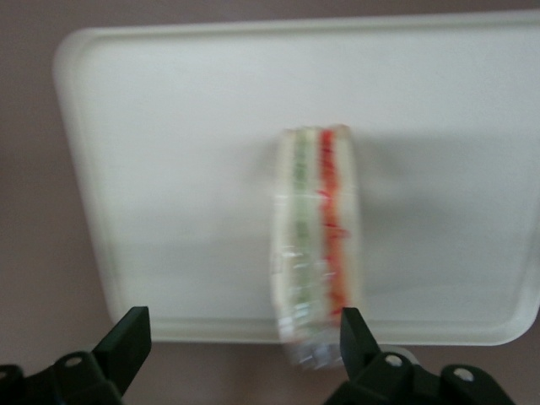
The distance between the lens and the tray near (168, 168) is 26.1 centimeters.
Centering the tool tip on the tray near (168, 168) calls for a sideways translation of 7.0 centimeters to the left.
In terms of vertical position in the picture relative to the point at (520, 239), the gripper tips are further down.
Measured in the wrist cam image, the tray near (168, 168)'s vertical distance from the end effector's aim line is 6.6 centimeters up.
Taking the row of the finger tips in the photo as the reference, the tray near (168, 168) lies above it.
